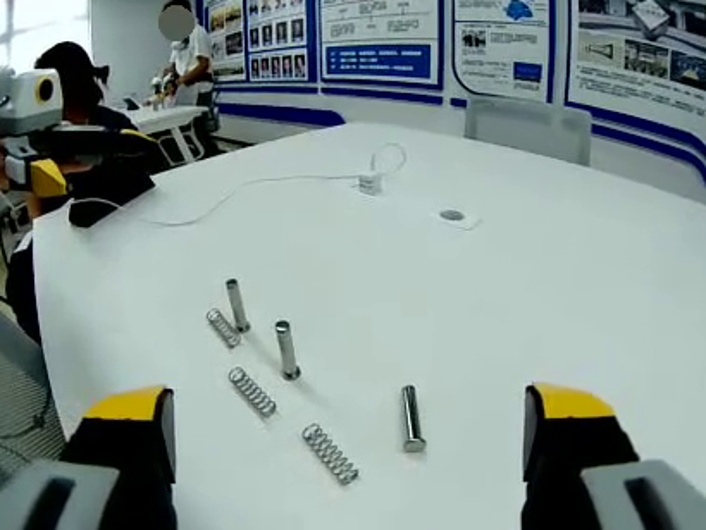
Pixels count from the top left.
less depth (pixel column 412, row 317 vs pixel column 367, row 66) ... pixel column 412, row 317
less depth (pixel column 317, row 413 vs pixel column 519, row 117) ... pixel column 317, row 413
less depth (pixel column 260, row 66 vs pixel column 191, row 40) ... pixel column 191, row 40
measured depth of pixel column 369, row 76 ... 2.5 m
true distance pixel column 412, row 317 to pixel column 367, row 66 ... 2.6 m
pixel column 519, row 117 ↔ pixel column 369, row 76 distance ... 1.8 m
